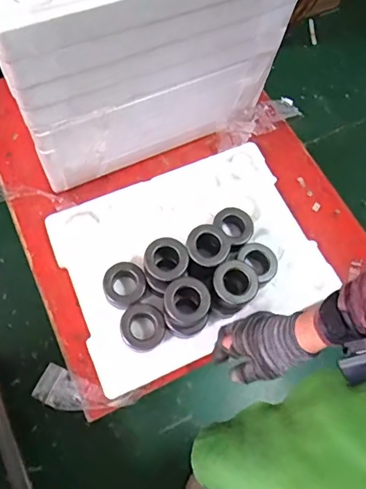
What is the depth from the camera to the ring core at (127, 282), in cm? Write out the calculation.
Edges: (124, 261), (124, 309)
True span across the view ~ 6.9 cm
Apparent span = 309 - 261 = 48 px
Focal length ~ 460 px
Distance from the camera = focal length * true span / apparent span = 460 * 6.9 / 48 = 66.1 cm
